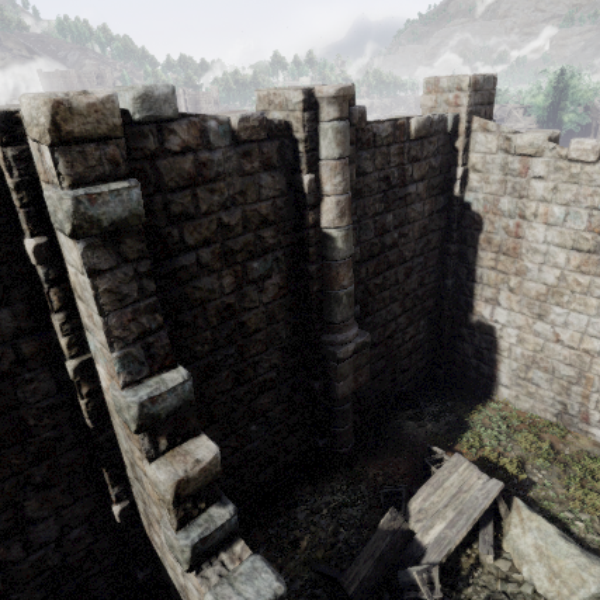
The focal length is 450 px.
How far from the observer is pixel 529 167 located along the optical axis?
9.85 meters

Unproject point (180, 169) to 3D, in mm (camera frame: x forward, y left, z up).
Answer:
(6868, 1709, 1903)

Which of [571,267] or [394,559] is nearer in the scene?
[394,559]

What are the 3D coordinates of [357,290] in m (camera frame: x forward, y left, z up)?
(10.18, -1.35, 0.22)

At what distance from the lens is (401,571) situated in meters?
7.56

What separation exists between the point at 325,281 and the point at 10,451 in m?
5.56

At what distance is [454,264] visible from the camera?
1200 cm

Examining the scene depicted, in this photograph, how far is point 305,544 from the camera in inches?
353

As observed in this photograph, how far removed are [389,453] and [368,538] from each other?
303cm

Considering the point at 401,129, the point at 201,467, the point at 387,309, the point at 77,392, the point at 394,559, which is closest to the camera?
the point at 201,467

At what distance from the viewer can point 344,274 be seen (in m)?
8.83

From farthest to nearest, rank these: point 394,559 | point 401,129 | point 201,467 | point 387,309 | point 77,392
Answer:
point 387,309 > point 401,129 > point 394,559 > point 77,392 > point 201,467

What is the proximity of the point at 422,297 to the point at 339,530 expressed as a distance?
6152 millimetres

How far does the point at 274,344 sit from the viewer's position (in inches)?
355

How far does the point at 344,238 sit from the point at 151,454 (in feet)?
16.2

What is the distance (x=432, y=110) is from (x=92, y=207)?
8.95 metres

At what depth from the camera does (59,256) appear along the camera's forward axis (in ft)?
19.4

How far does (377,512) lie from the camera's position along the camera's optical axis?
945 centimetres

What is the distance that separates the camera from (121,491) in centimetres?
736

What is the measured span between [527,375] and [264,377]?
7.18 m

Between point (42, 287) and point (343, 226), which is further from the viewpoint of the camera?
point (343, 226)

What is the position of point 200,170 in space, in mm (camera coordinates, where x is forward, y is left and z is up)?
(7059, 1469, 1944)

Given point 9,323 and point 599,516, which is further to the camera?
point 599,516
